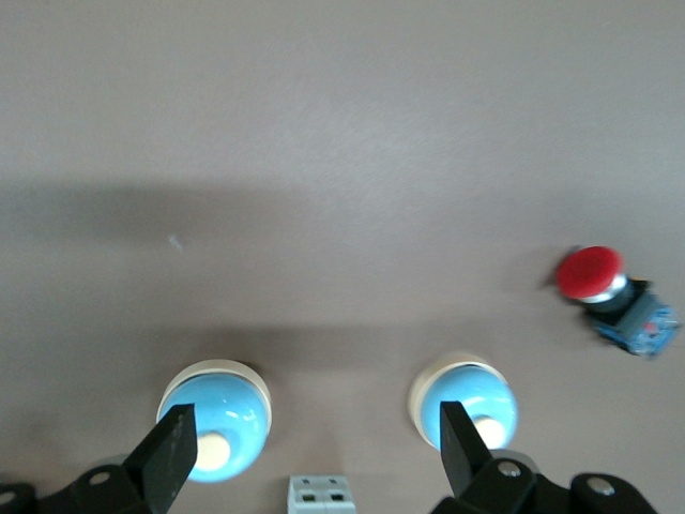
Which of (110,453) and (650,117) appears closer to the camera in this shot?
(110,453)

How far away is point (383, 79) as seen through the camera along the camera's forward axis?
22.9 cm

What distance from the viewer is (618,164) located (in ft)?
0.87

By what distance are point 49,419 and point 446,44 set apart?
0.30 meters

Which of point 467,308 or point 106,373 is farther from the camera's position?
point 467,308

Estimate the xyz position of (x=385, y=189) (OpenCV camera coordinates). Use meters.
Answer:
(0.024, -0.040, 0.241)

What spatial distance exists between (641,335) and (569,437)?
0.09m

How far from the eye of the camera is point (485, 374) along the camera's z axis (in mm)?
251

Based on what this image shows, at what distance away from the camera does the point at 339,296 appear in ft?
0.81

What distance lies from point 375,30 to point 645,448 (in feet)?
1.16

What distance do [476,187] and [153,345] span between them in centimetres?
21.0

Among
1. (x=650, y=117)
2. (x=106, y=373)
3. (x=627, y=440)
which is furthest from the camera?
(x=627, y=440)

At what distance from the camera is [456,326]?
26.5 centimetres

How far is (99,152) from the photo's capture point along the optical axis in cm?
21.0

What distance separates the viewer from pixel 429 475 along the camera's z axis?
28.1cm

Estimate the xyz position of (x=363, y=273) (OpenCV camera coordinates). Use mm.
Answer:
(11, 9, 247)

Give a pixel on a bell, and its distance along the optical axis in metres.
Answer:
[214, 420], 0.206 metres

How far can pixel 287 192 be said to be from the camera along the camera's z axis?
0.23 metres
